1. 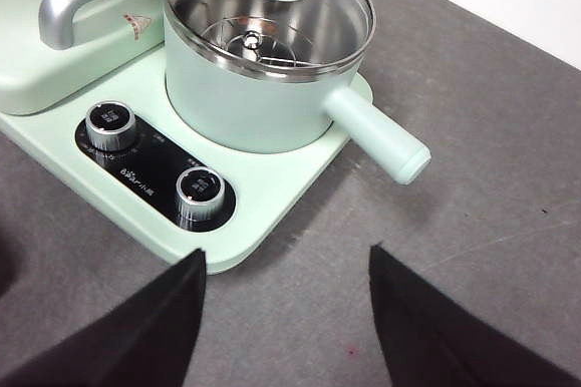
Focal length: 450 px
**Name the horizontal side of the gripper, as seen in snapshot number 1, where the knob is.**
Left.

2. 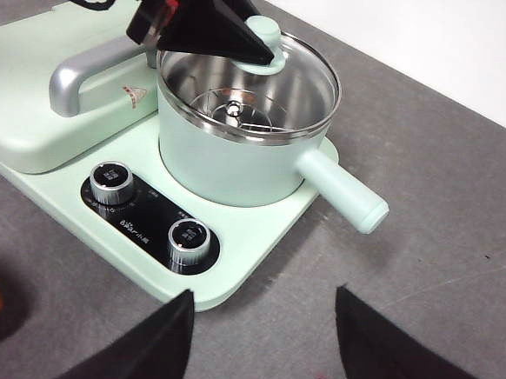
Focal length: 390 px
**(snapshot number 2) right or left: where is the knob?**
Left.

